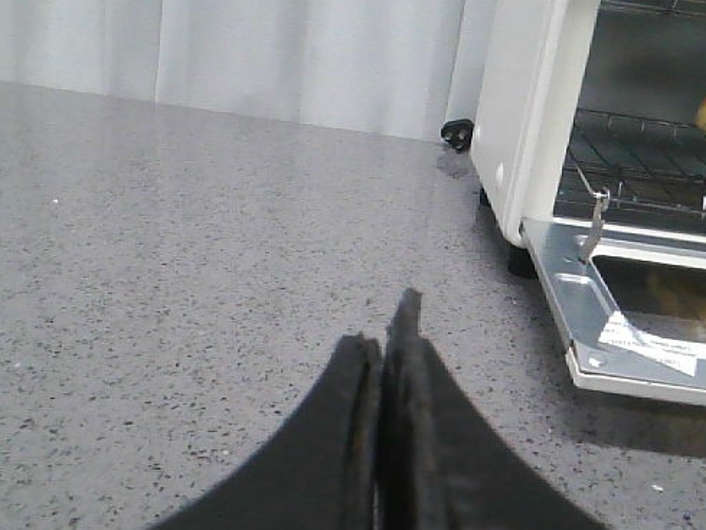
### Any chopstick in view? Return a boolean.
false

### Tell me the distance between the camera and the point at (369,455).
about 9.6 cm

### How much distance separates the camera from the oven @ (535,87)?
about 37.9 cm

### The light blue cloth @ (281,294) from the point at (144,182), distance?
I don't see the light blue cloth anywhere in the frame.

